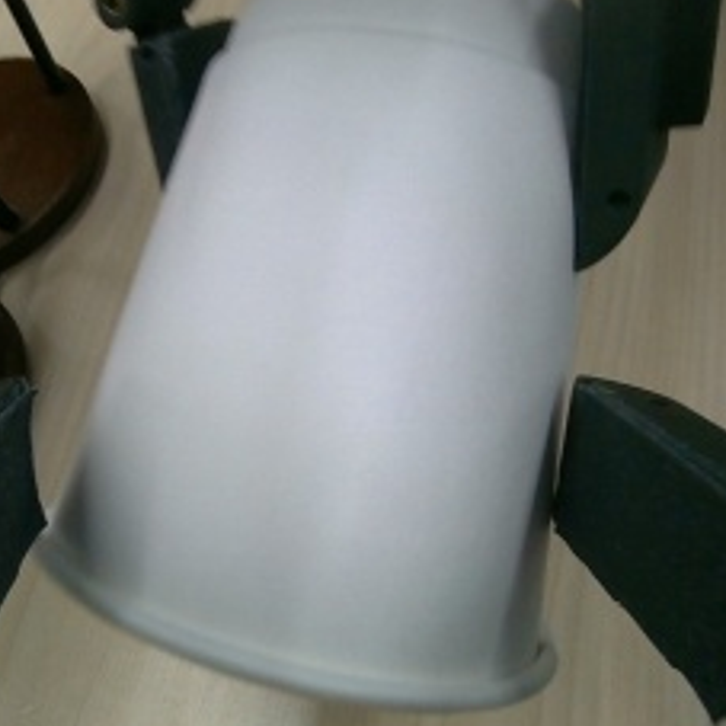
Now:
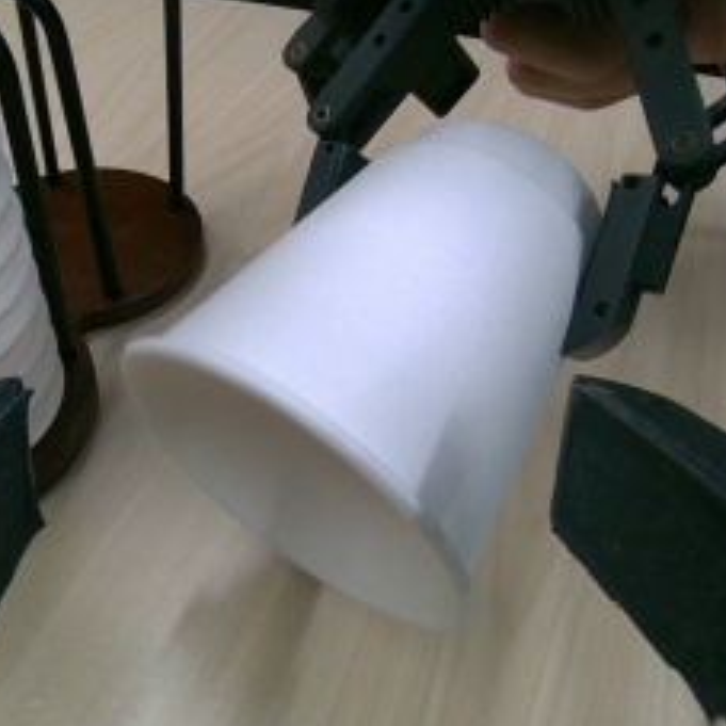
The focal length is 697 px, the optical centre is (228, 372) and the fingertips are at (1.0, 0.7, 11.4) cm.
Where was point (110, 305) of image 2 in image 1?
[9, 238]
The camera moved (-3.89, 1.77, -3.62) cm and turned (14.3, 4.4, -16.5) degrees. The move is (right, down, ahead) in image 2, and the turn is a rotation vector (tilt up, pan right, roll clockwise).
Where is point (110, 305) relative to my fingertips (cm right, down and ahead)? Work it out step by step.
In image 1: (9, 238)
Lens distortion: small
Corrected for the turn = (9, 238) rotated by (-14.3, -4.4, 16.5) degrees = (-21, 346)
Parallax in x = -21 - 110 = -131 px
Pixels from centre = -21 - 228 = -249 px
Depth = (focal length * move right - pixels from centre * move ahead) / parallax = (697 * (-3.89) - (-249) * (-3.62)) / (-131) = (-2711.33 - 901.38) / (-131) = -3612.71 / (-131) = 27.6 cm
Right of the camera = (x - centre x) * depth / focal length = (110 - 228) * 27.6 / 697 = -4.7 cm
Down from the camera = (y - centre y) * depth / focal length = (305 - 372) * 27.6 / 697 = -2.7 cm
Offset = (right, down, depth) - fingertips = (-4.7, -2.7, 27.6) - (1.0, 0.7, 11.4) = (-5.7, -3.4, 16.2) cm
Between the fingers? no
